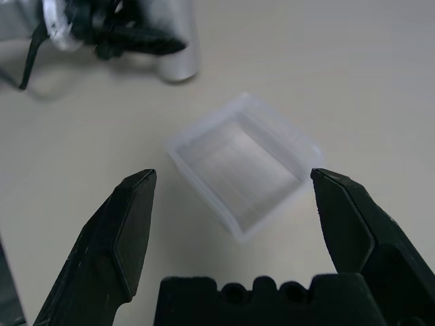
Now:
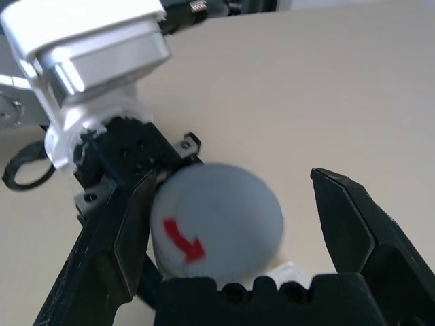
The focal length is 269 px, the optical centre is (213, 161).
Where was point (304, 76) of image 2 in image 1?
out of view
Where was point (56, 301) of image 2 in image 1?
on the gripper
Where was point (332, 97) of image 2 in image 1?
out of view
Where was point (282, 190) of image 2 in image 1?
[237, 65]
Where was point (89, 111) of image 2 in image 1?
out of view
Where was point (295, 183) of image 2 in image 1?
[248, 58]
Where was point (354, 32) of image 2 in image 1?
out of view
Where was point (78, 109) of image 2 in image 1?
out of view
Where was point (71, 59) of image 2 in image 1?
out of view
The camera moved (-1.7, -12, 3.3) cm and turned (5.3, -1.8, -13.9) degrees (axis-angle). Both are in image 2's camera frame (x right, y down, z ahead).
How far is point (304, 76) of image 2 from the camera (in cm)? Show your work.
Match in image 1: out of view, so can't triangulate
Estimated depth: about 52.4 cm
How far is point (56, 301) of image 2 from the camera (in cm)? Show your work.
Match in image 1: it moves with the camera, so can't triangulate
Estimated depth: about 6.5 cm
